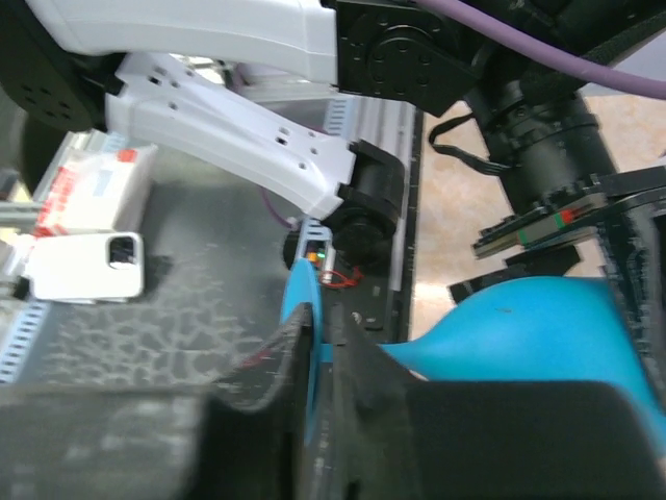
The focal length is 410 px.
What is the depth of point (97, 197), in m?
0.55
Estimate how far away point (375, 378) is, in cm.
8.0
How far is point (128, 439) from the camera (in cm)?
3.1
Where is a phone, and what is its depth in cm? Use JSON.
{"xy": [98, 266], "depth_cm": 52.7}
